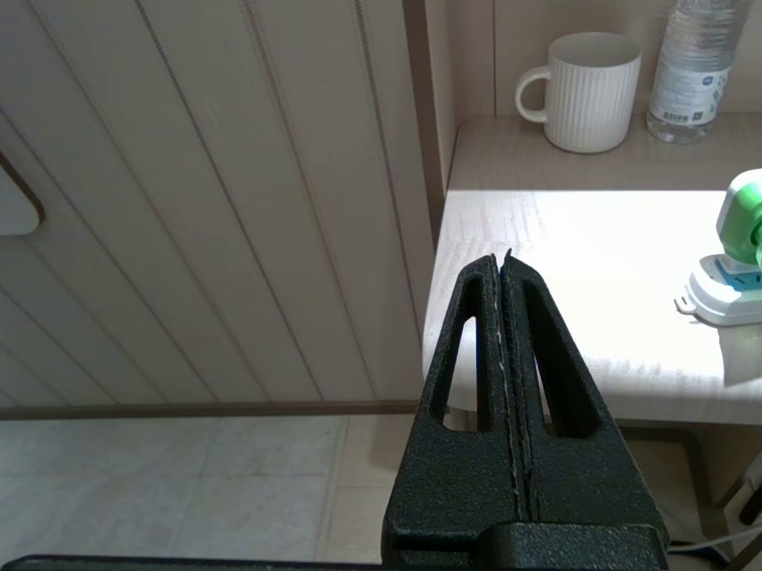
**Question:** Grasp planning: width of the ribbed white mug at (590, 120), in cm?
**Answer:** approx. 11.5 cm

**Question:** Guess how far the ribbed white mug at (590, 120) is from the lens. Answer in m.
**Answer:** approx. 0.512 m

